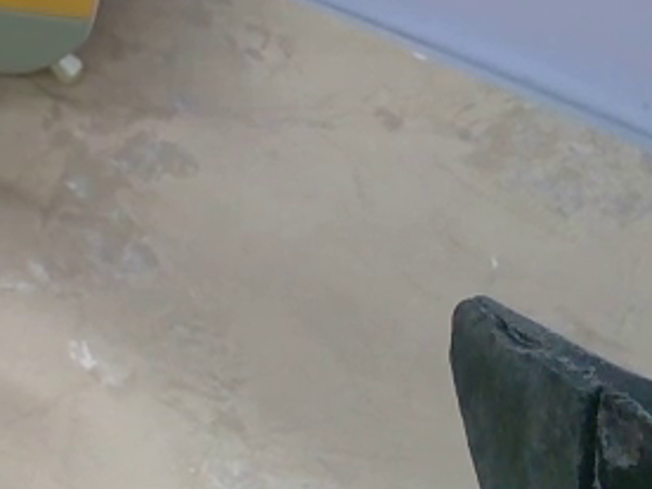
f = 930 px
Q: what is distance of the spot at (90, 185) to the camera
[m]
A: Approximately 0.659 metres.
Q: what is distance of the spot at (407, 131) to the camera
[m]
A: Approximately 0.710 metres.
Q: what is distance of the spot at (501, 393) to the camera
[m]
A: Approximately 0.133 metres.
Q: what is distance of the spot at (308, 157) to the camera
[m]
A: Approximately 0.689 metres.
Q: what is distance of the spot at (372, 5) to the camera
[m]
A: Approximately 0.760 metres.
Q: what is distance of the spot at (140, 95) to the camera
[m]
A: Approximately 0.702 metres.
